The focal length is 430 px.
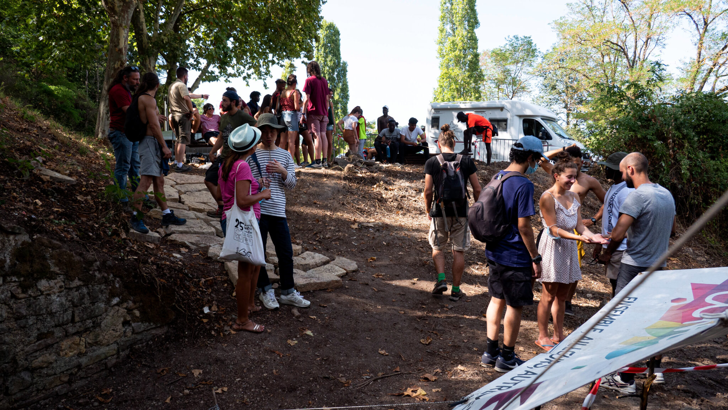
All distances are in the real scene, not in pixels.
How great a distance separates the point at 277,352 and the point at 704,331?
321 centimetres

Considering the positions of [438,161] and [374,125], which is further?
[374,125]

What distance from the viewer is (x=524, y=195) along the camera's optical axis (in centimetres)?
340

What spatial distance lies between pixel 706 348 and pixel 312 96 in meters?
7.48

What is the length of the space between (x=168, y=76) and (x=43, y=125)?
24.4 ft

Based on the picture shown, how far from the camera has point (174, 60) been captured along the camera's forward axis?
43.3ft

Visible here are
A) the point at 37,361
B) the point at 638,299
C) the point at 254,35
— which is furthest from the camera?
the point at 254,35

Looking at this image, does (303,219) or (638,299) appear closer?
(638,299)

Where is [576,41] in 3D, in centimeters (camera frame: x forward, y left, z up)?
(2578, -1281, 981)

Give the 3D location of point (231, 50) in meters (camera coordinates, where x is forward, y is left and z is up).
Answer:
(14.48, 4.47, 5.24)

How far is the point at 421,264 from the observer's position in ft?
22.1

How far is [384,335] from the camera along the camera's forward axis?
4.45 meters

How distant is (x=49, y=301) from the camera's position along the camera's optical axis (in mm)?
3115

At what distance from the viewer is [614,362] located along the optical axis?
1.29 m

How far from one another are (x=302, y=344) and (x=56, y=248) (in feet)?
7.06

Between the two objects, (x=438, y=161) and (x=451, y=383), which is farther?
(x=438, y=161)

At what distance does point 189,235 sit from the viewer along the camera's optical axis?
547 cm

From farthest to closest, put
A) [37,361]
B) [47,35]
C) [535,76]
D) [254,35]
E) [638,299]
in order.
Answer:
[535,76]
[254,35]
[47,35]
[37,361]
[638,299]

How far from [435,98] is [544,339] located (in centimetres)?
3562

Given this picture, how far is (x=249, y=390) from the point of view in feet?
10.8

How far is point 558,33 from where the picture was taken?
88.6 feet

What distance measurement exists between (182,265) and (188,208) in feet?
8.13

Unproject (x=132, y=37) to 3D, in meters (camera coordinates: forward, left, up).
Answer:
(17.19, 9.31, 6.73)
